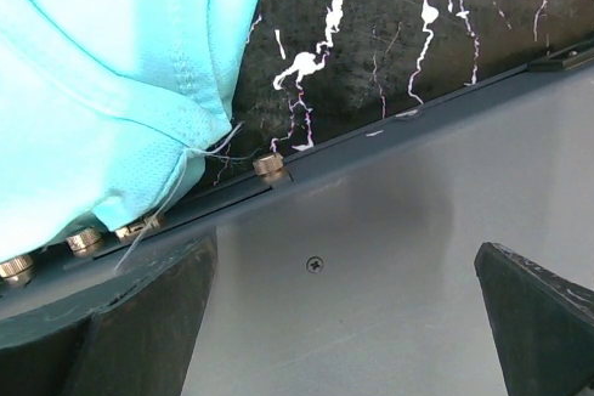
Does the teal cloth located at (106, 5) sit on the left-hand side of the gripper in this picture? Yes
If the end effector travels 8.5 cm straight along where it's pointed, does it stop short of the teal cloth? No
